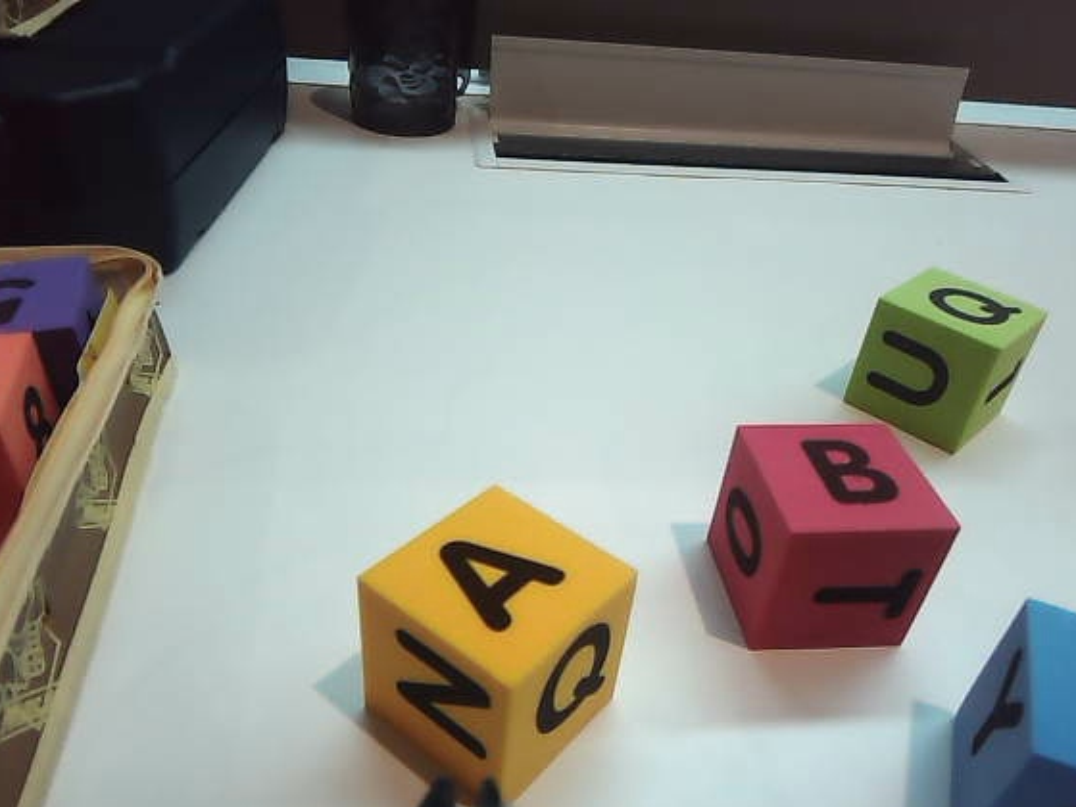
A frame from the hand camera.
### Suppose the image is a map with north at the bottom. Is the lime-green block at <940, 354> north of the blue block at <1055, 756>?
No

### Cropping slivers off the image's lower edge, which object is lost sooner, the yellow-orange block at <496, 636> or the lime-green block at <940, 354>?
The yellow-orange block

